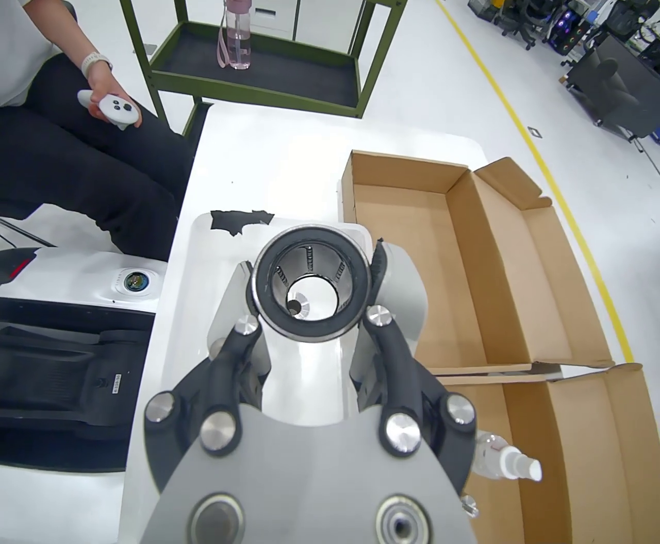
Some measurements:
Operator: Could you estimate how far the pink bottle is from the camera? Give it in centimetres. Format: JSON
Robot: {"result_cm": 75.0}
Operator: Find the distance between pixel x=422, y=250 and the camera. Give it in centimetres. Format: JSON
Robot: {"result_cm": 40.2}
Operator: green metal shelf visible? Format: JSON
Robot: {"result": true}
Operator: Range to pixel x=247, y=49? Give it in centimetres. Format: JSON
Robot: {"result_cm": 79.9}
